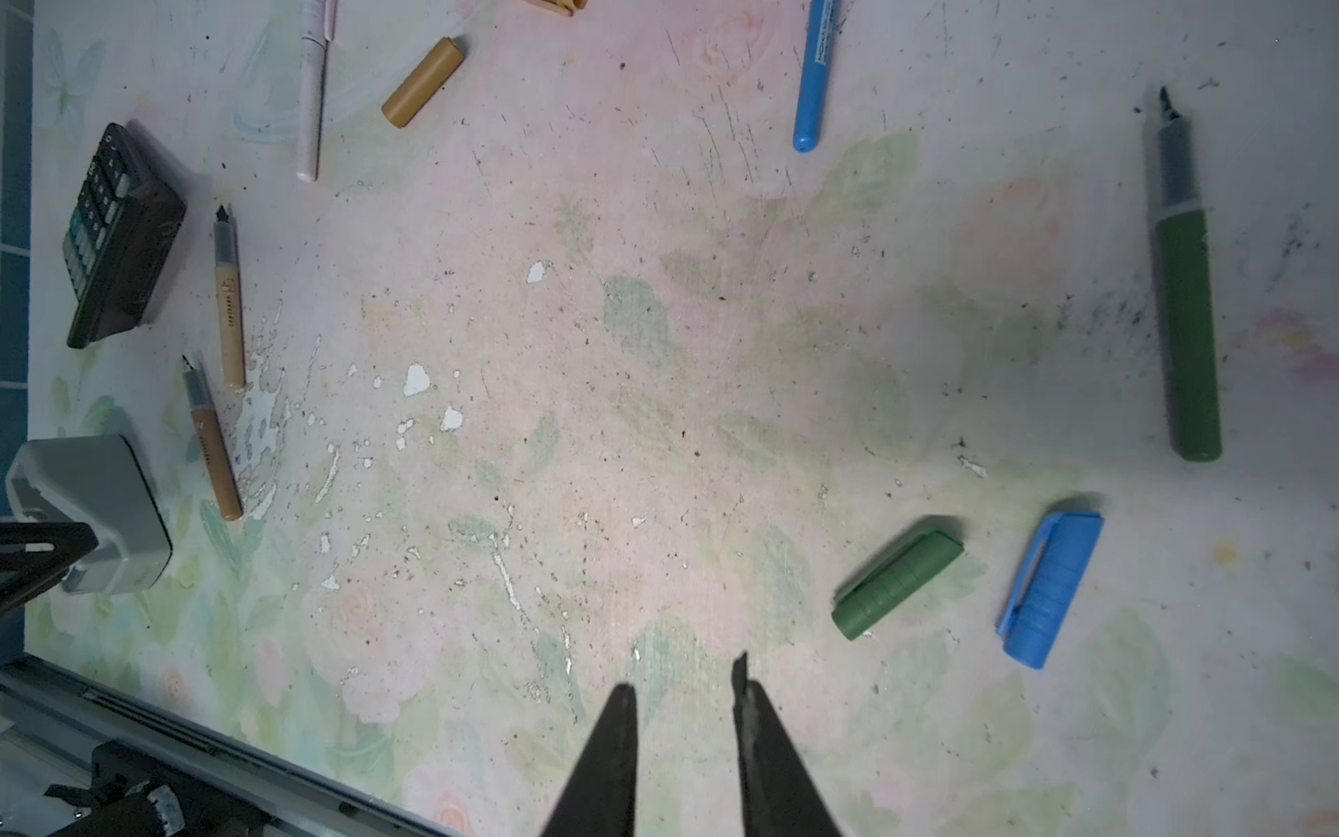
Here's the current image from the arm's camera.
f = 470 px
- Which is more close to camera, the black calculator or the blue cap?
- the blue cap
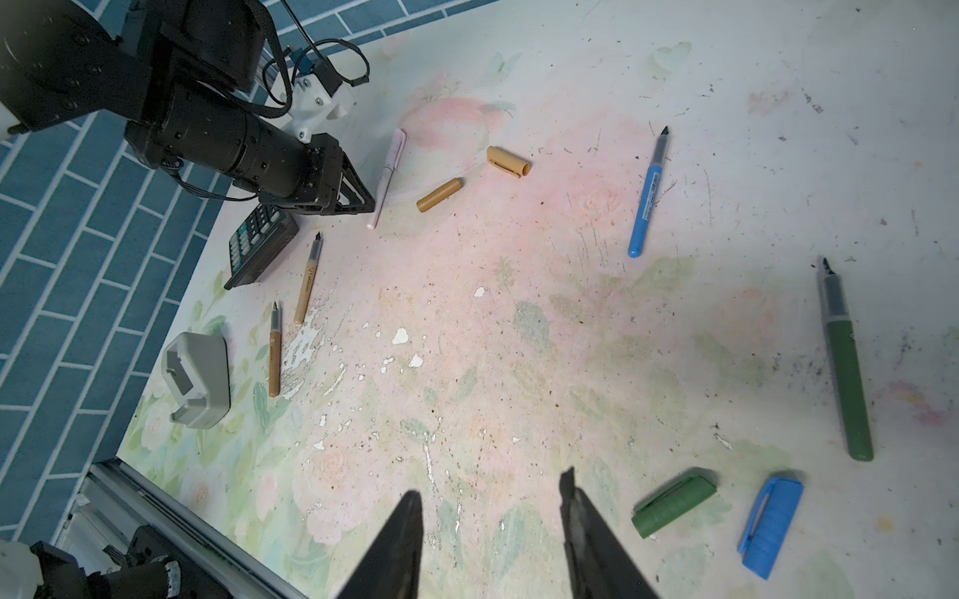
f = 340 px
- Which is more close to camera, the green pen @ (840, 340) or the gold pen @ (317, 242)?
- the green pen
